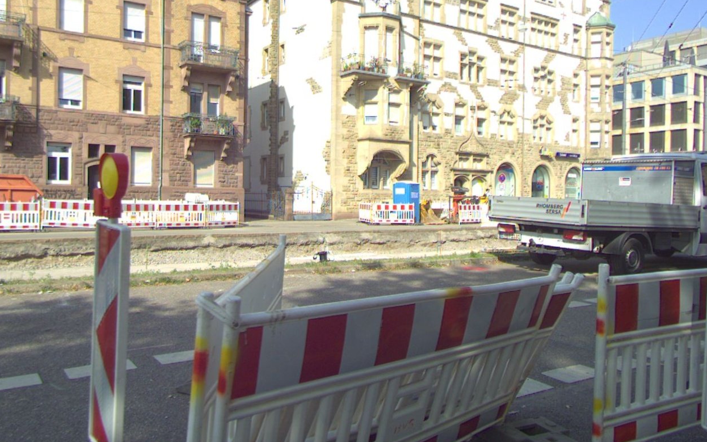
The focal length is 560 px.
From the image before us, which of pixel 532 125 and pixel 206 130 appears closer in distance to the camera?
pixel 206 130

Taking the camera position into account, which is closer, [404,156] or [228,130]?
[228,130]

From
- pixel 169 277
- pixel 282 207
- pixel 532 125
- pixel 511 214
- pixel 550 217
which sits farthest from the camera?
pixel 532 125

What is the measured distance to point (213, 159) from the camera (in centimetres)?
2859

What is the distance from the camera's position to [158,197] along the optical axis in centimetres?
2486

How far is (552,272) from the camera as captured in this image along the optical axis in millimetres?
10340

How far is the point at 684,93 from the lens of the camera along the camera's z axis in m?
83.5

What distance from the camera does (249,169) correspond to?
40.6 metres

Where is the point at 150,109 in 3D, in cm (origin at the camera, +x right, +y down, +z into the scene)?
(-1008, -533, 2650)

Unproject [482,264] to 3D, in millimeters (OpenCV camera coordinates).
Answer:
(2406, 774, 11105)

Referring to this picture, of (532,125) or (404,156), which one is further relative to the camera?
(532,125)

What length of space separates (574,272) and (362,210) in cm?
2017

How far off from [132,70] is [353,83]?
43.8 ft

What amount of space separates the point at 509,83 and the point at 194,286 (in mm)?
39996

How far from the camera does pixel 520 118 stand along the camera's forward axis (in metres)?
44.1

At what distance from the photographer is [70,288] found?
275 inches

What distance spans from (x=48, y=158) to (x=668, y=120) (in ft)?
275

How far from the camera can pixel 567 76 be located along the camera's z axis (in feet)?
156

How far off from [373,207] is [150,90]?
43.6 feet

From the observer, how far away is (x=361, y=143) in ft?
110

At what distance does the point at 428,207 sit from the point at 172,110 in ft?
47.8

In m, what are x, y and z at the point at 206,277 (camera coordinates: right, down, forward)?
(-2.18, 0.81, 8.12)

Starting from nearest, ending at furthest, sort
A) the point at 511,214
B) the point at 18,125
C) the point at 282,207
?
the point at 511,214 < the point at 18,125 < the point at 282,207
